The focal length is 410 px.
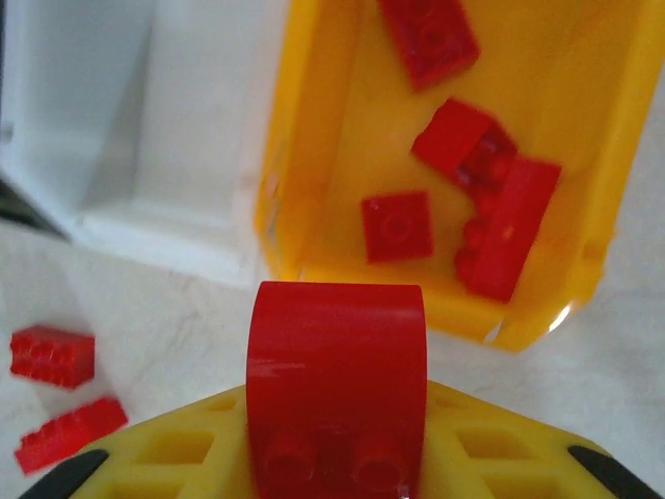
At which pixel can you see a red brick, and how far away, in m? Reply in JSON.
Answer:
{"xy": [335, 374], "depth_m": 0.070}

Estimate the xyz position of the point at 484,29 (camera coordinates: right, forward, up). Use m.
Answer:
(0.077, 0.198, 0.108)

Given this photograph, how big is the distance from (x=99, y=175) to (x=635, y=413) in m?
0.32

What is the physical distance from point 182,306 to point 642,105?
9.62 inches

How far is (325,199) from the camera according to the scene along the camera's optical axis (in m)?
0.22

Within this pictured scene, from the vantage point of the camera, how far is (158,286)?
259mm

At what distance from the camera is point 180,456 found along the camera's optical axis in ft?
0.23

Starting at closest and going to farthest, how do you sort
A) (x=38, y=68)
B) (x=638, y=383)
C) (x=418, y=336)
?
1. (x=418, y=336)
2. (x=38, y=68)
3. (x=638, y=383)

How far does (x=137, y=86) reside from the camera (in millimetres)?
238

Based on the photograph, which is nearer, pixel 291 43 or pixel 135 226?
pixel 291 43

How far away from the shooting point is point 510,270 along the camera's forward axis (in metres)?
0.18

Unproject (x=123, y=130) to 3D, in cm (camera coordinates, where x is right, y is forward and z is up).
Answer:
(-12.0, 23.8, 7.1)

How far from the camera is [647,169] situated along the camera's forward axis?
194 mm

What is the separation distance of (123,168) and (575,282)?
23.6 cm

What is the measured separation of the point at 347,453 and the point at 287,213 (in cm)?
10.6

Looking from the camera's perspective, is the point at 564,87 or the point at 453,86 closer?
the point at 564,87

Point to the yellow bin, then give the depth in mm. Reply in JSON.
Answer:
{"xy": [278, 177], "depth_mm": 151}

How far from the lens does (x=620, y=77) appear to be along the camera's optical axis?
0.13 meters

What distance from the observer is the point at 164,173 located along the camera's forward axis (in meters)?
0.24
